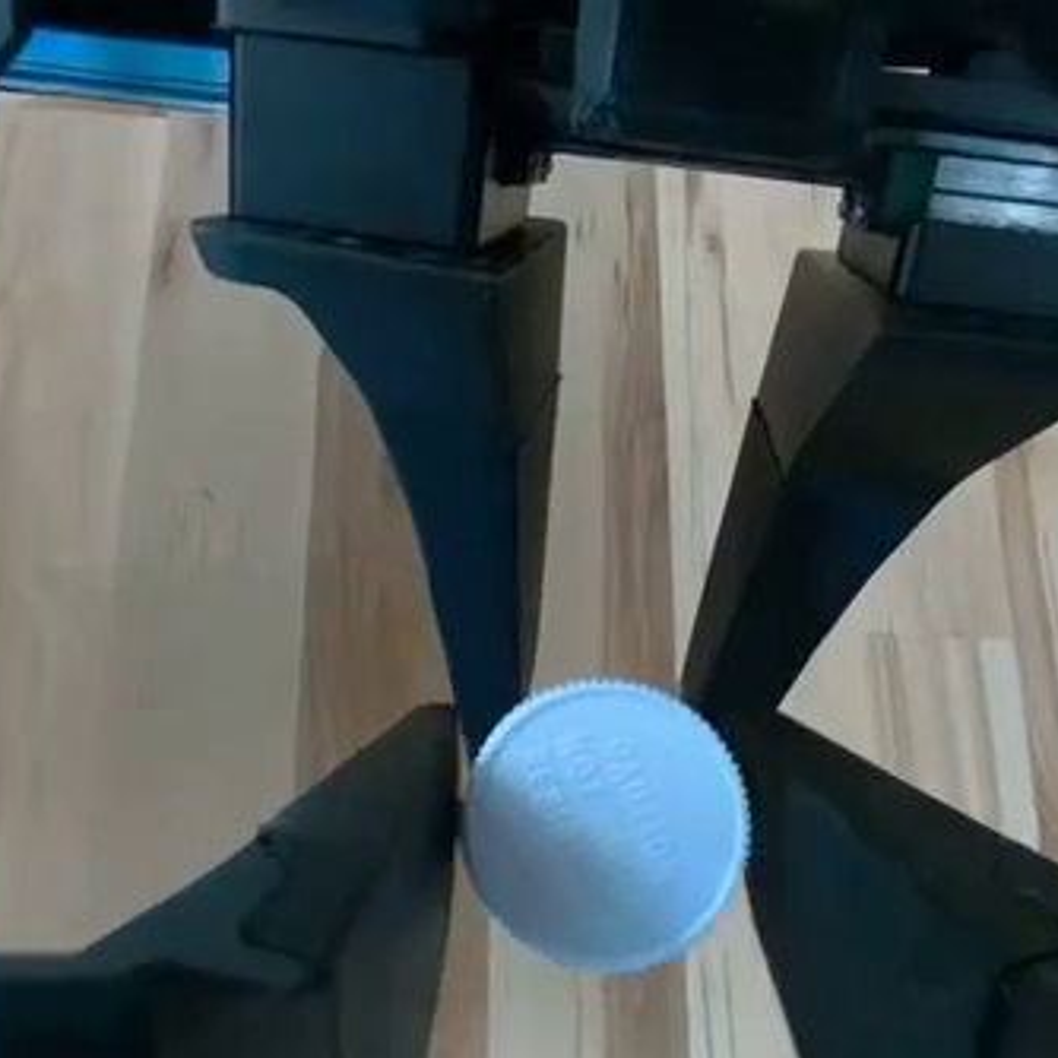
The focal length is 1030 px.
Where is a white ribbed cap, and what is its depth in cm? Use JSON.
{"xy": [609, 825], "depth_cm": 8.9}
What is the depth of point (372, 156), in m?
0.093
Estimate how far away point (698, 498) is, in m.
0.257
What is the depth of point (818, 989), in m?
0.084
